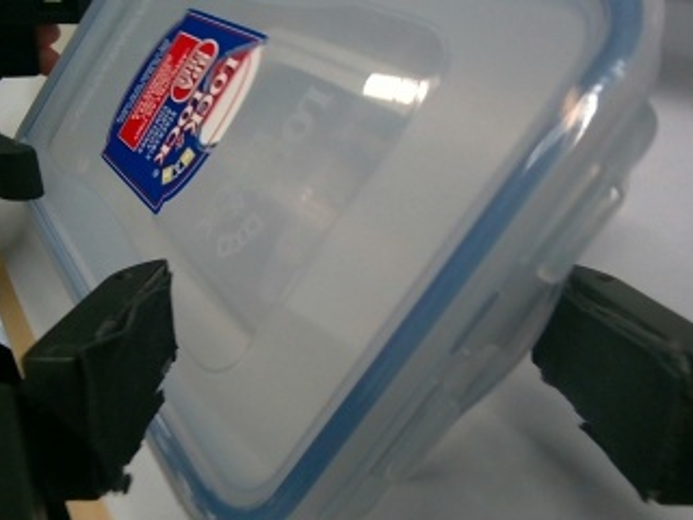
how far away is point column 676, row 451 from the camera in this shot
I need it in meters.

0.069 meters

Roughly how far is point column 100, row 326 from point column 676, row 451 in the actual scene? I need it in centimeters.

8.5 centimeters

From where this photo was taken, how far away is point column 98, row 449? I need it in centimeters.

6.5 centimeters

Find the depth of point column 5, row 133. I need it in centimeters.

35.0 centimeters

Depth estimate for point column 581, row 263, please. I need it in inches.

5.6 inches

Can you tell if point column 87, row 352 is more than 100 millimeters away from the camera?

no

